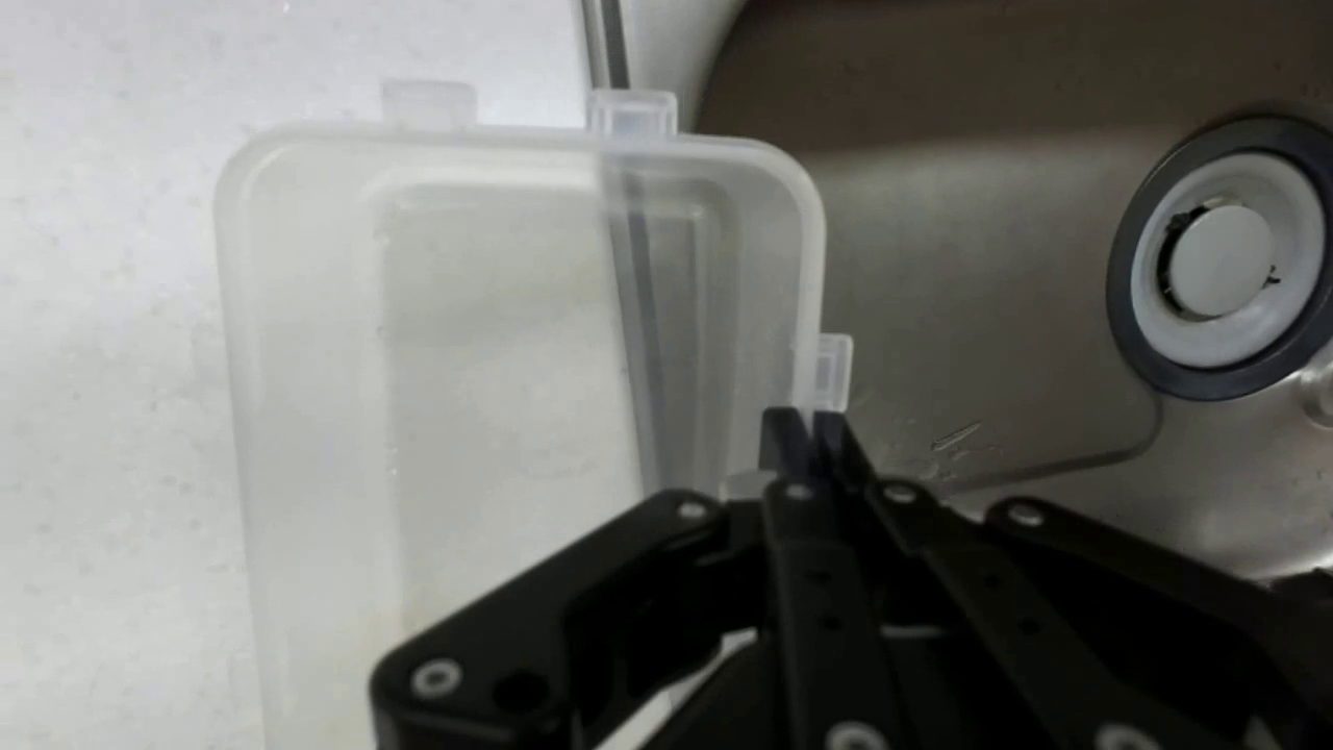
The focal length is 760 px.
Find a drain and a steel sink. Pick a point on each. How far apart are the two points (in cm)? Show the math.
Drain: pixel (1221, 261), depth: about 51.8 cm
Steel sink: pixel (967, 271), depth: about 46.5 cm
Gap across the image: about 19.2 cm
Depth gap = 51.8 - 46.5 = 5.3 cm
Distance = sqrt(gap across the image^2 + depth gap^2) = sqrt(19.2^2 + 5.3^2) = 19.9 cm
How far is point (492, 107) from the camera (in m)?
0.225
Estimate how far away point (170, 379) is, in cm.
23.9
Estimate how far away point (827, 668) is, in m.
0.079
